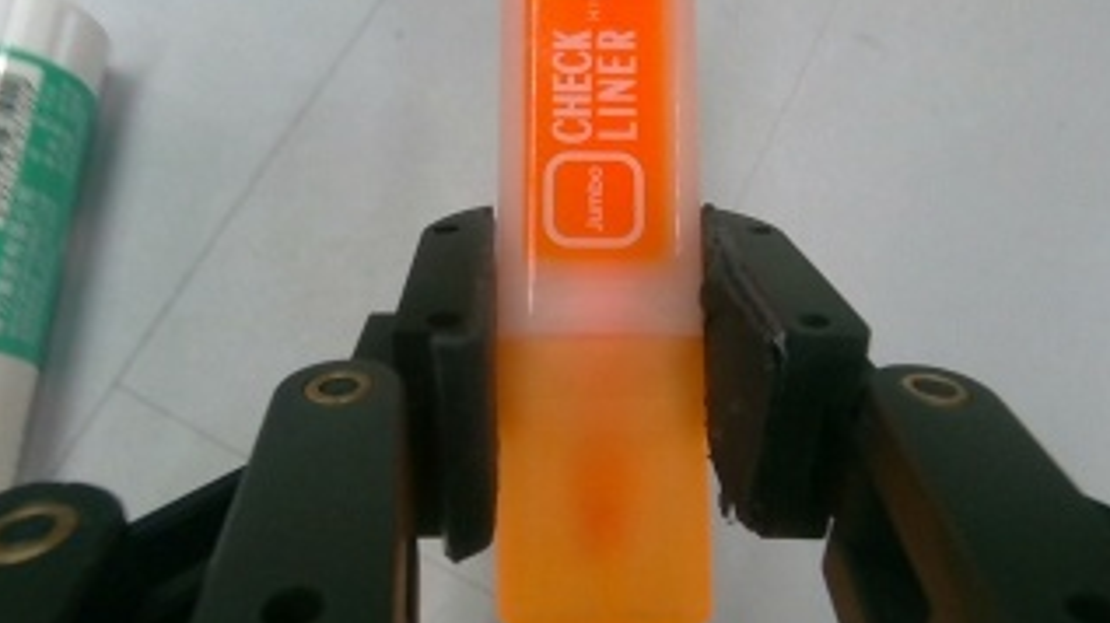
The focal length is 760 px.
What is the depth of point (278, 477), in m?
0.062
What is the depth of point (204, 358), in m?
0.149
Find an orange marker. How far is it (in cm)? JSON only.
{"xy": [600, 519], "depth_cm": 8.5}
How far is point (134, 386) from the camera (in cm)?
14.7
